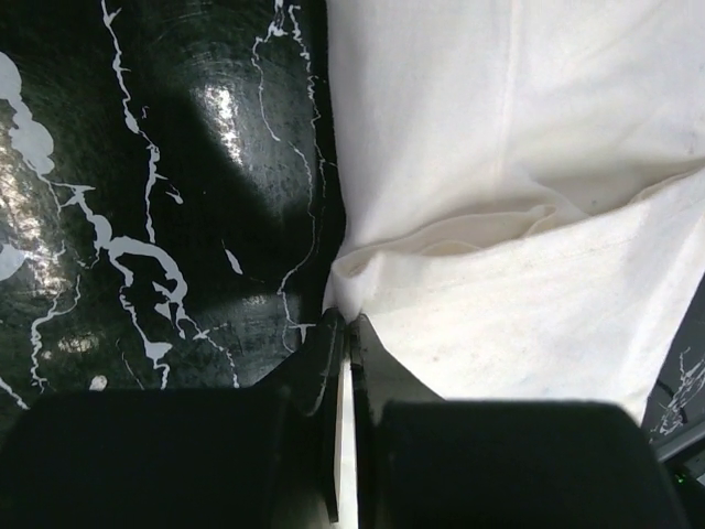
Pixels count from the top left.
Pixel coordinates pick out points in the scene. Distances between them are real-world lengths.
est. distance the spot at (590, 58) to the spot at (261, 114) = 0.124 m.
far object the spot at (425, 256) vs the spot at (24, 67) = The spot at (425, 256).
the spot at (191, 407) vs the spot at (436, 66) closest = The spot at (191, 407).
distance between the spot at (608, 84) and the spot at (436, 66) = 0.079 m.
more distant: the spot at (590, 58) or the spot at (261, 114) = The spot at (590, 58).
